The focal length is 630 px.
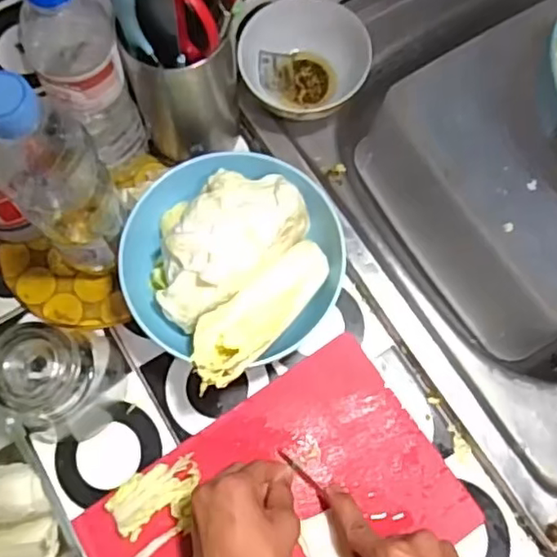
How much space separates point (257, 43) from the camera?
57.8cm

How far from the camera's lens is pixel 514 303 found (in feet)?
1.808

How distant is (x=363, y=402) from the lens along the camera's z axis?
1.723 feet

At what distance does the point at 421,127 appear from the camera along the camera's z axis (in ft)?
1.805

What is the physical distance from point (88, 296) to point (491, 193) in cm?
36.0

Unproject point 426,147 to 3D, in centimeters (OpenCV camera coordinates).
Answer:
(13.0, -11.5, 55.0)

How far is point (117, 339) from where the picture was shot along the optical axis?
542 mm

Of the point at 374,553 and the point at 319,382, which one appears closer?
the point at 374,553

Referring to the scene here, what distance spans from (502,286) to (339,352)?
15.4cm

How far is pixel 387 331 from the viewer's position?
54.6 centimetres

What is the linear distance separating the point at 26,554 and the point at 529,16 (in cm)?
63.3

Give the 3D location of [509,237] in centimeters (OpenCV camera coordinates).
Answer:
(19.4, -3.5, 53.4)

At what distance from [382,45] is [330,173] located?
154 mm

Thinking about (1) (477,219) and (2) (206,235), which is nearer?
(2) (206,235)

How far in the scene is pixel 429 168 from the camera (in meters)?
0.553

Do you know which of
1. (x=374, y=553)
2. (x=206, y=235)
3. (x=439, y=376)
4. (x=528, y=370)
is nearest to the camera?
(x=374, y=553)

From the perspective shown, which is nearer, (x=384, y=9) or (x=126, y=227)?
(x=126, y=227)

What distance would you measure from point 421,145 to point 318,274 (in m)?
0.157

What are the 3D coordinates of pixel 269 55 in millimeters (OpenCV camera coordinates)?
(-8, -210, 586)

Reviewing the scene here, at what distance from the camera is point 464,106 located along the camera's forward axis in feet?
1.874

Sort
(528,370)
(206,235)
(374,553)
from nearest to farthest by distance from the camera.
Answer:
1. (374,553)
2. (206,235)
3. (528,370)

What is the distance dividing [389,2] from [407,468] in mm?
446

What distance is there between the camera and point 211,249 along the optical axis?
18.59 inches
